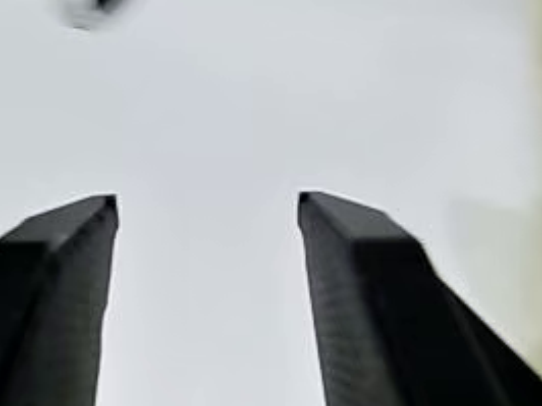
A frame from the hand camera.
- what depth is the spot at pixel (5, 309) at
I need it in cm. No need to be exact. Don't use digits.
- six centimetres
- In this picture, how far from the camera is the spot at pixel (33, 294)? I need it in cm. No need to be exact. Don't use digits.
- seven centimetres
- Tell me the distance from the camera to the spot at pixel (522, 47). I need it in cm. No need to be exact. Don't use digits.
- twenty-two centimetres
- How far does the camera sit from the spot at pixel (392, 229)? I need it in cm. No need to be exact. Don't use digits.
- eight centimetres
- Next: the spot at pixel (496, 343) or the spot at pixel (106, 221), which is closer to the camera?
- the spot at pixel (496, 343)
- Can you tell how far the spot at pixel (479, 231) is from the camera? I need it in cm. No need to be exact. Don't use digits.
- twenty centimetres
